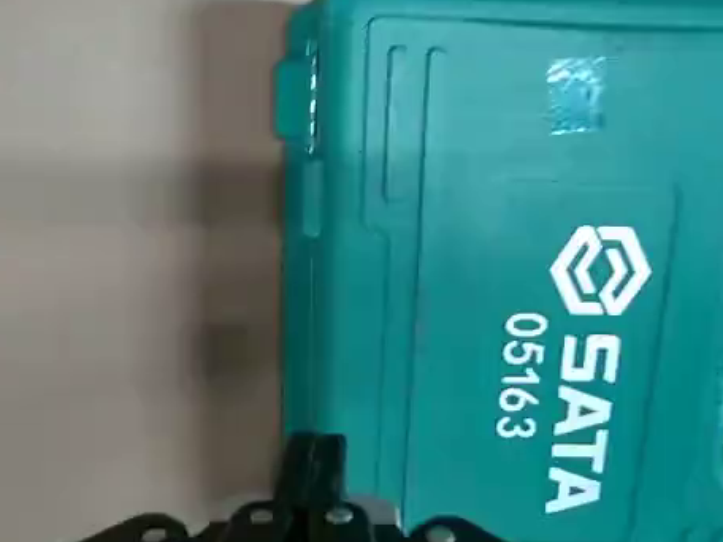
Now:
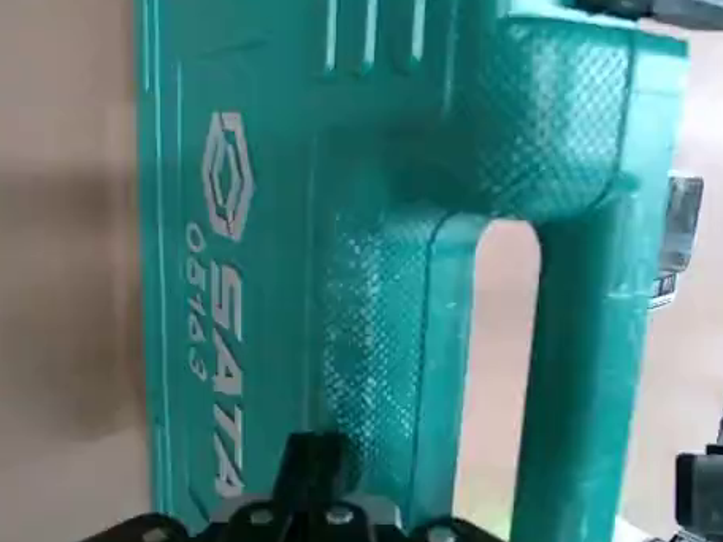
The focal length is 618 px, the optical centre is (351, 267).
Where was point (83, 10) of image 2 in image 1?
[191, 104]
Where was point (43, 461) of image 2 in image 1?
out of view
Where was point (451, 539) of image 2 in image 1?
on the gripper
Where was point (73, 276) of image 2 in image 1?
[176, 376]
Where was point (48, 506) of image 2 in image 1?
out of view
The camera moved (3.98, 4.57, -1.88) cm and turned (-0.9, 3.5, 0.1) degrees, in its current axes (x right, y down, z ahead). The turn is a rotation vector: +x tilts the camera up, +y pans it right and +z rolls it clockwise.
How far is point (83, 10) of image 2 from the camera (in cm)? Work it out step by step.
Same point in image 1: (191, 104)
Lens distortion: small
With the camera's turn undone = (191, 104) rotated by (0.9, -3.5, -0.1) degrees = (149, 91)
Parallax in y = 91 - 10 = 81 px
Pixels from centre = 91 - 267 = -176 px
Depth = (focal length · move down - pixels from centre · move ahead) / parallax = (618 · 4.57 - (-176) · (-1.88)) / 81 = (2824.26 - 330.88) / 81 = 2493.38 / 81 = 30.8 cm
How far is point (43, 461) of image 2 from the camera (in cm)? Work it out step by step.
Same point in image 1: out of view, so can't triangulate
Depth by eye ≈ 33.3 cm
